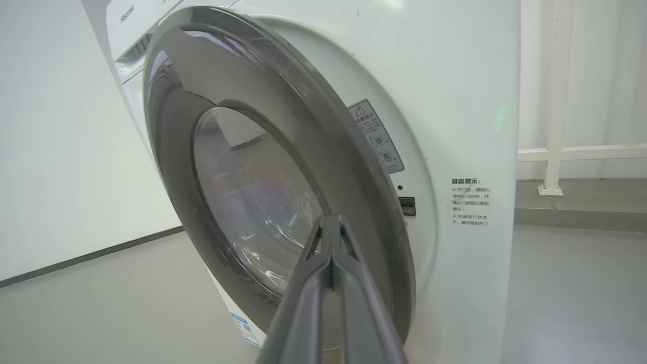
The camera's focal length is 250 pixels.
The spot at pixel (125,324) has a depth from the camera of 88.4 cm.
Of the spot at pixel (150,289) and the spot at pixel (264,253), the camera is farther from the spot at pixel (150,289).
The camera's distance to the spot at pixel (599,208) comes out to 77.4 cm.
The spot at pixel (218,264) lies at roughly 47.0 cm from the camera.
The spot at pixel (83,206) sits 130.4 cm from the camera.
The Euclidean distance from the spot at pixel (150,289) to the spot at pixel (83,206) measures 69.1 cm.
